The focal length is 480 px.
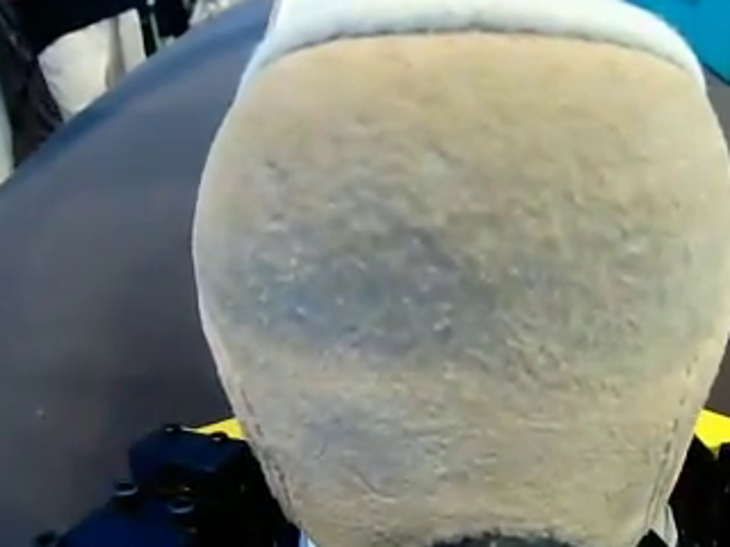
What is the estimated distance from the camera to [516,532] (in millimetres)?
56

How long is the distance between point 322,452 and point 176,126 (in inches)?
13.63

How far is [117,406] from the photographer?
157 millimetres

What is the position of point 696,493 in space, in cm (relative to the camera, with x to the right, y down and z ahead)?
(5.9, 4.4, 6.7)

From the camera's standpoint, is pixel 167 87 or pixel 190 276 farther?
pixel 167 87

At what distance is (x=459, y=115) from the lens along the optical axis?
0.142 ft

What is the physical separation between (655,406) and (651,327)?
0.012 metres

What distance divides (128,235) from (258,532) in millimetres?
200

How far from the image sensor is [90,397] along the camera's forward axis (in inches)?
6.38

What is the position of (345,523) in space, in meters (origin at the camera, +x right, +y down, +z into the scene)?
(-0.005, 0.036, 0.064)

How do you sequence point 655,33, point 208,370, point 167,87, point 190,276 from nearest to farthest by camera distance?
point 655,33 < point 208,370 < point 190,276 < point 167,87

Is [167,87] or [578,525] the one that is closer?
[578,525]

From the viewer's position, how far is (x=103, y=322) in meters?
0.192

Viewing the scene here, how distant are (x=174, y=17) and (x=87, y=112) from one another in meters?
3.321

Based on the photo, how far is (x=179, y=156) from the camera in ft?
0.989

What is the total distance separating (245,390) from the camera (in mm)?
61

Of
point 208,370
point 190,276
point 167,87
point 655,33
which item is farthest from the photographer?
point 167,87

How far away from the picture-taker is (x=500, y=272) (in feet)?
0.151

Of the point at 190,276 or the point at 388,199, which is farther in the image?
the point at 190,276

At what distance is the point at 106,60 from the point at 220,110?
39.75 inches

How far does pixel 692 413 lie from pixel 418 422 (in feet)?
0.120

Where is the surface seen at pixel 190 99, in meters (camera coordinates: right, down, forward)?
(-0.163, -0.148, 0.390)

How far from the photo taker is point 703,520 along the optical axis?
64 millimetres
